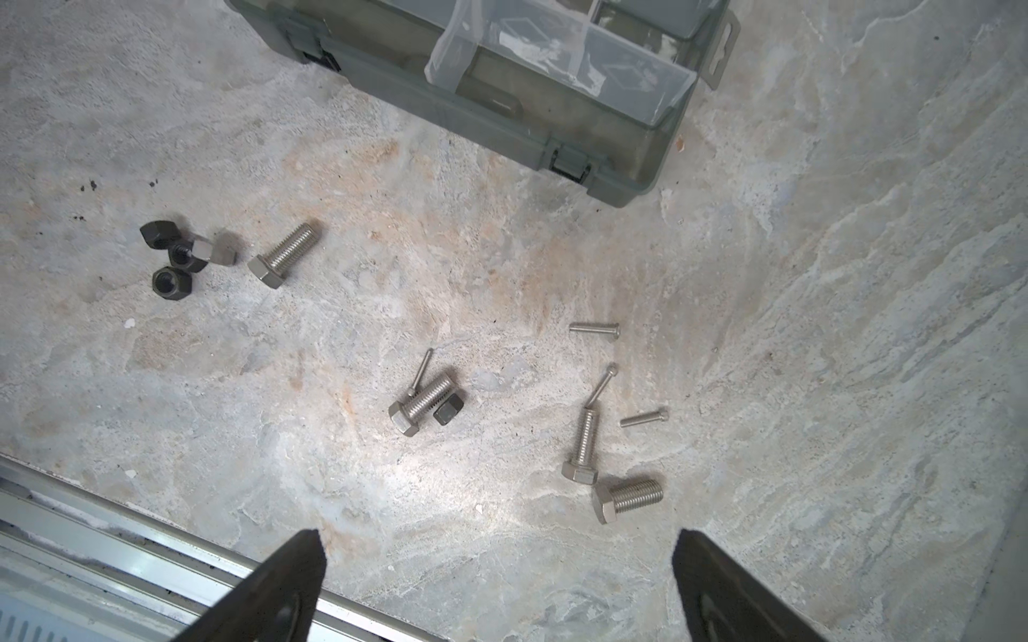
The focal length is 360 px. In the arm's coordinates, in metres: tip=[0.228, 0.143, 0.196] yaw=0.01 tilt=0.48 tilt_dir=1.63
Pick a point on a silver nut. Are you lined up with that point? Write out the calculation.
Silver nut: at (223, 250)
Spot straight below the gripper: (498, 418)
Offset right in the picture ≈ -0.202 m
Offset up in the picture ≈ 0.119 m
Picture right, in the arm's axes = (cos(yaw), sin(yaw)) = (cos(0.01), sin(0.01)) = (1.000, 0.010)
Picture up, in the arm's axes = (-sin(yaw), cos(yaw)) = (-0.010, 1.000)
Move = offset right × picture right + offset up × picture up = -0.202 × (1.000, 0.010) + 0.119 × (-0.010, 1.000) = (-0.203, 0.117) m
Target = tip + move = (0.228, 0.143) + (-0.203, 0.117) = (0.025, 0.260) m
Distance to move = √((-0.203)² + 0.117²) = 0.234 m
Lined up (within 0.02 m)? 0.234 ≥ 0.02, so no
